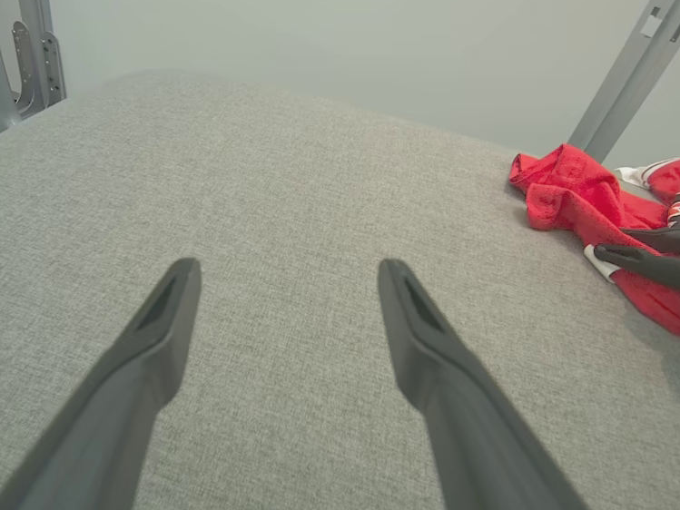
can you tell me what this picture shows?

a gripper's two grey fingers point over a mostly empty grey fabric-like surface, with some crumpled red and white cloth and dark gripper tips at the right and a pale wall behind.

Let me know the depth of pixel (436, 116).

76.7 centimetres

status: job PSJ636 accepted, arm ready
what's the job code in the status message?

it's PSJ636

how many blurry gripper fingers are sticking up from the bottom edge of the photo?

there are two blurry fingers coming up from the bottom edge.

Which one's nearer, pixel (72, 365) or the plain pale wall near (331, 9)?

Pixel (72, 365)

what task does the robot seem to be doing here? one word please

folding

